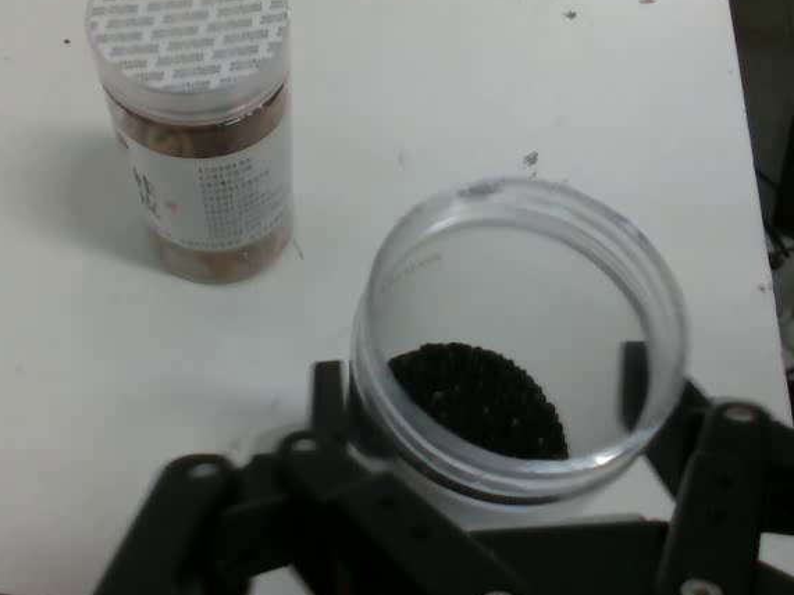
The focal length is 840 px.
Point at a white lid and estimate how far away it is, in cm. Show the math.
Pixel: (187, 35)
Edge pixels: (89, 41), (287, 41)
Apparent span = 287 - 89 = 198 px
True span: about 6.0 cm
Depth = focal length * true span / apparent span = 840 * 6.0 / 198 = 25.5 cm
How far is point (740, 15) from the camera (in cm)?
120.8
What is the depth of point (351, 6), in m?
0.436
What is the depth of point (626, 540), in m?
0.113
